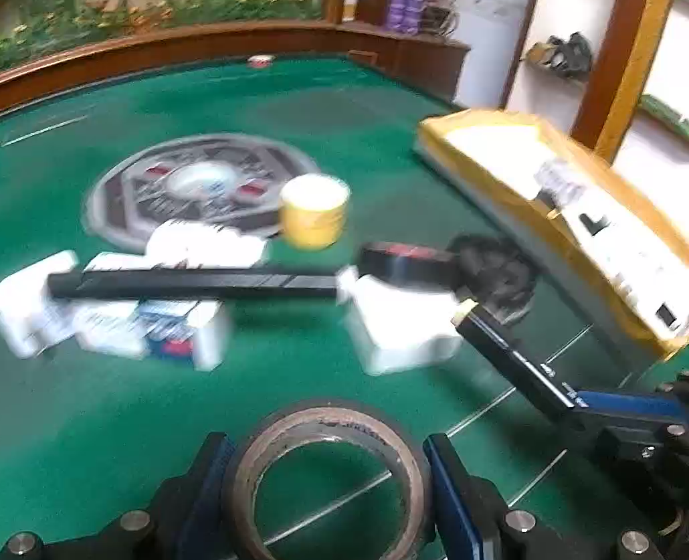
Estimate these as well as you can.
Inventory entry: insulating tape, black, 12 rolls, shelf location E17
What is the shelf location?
E17
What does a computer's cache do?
It keeps frequently used data close at hand so it can be accessed faster.
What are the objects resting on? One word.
Table
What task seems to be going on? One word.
Grasping
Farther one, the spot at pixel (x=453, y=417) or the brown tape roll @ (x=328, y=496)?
spot at pixel (x=453, y=417)
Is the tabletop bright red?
No, it's green.
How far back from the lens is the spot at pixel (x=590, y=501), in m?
0.143
